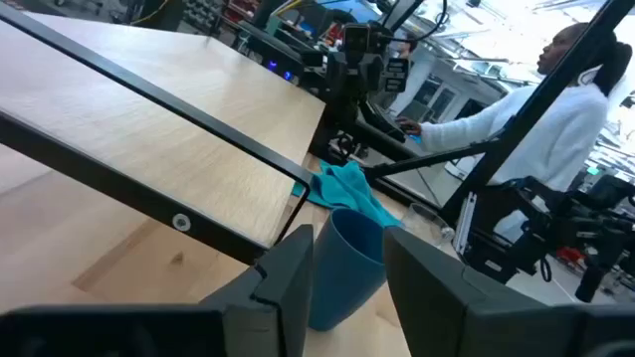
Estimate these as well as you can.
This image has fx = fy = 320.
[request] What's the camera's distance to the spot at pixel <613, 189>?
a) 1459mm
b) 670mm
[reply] b
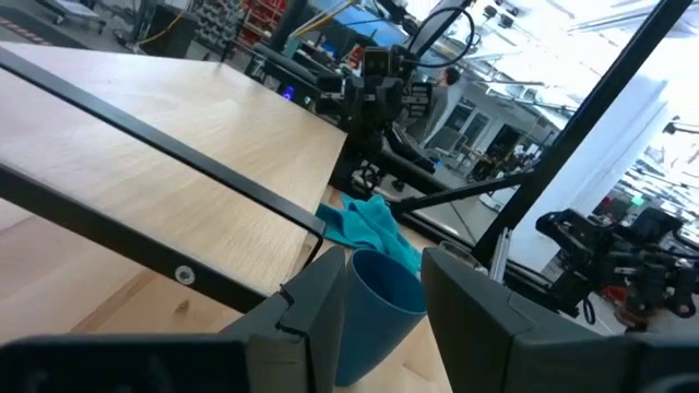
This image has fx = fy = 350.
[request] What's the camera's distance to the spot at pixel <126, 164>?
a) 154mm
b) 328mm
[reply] a
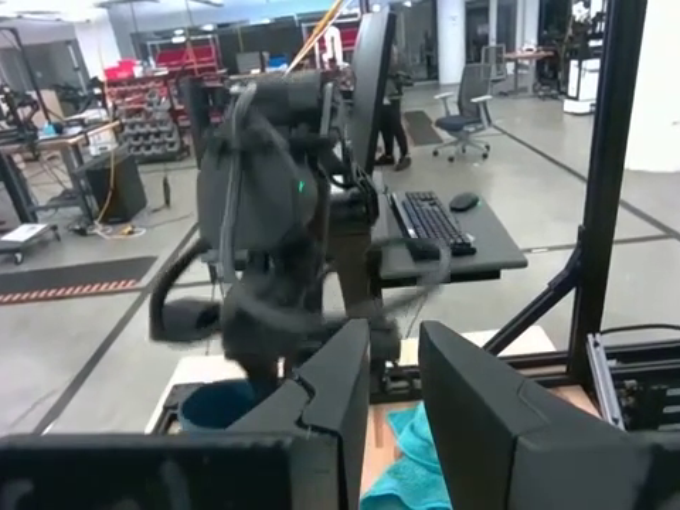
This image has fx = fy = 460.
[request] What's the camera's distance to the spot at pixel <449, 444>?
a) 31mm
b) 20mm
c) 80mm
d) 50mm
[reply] c
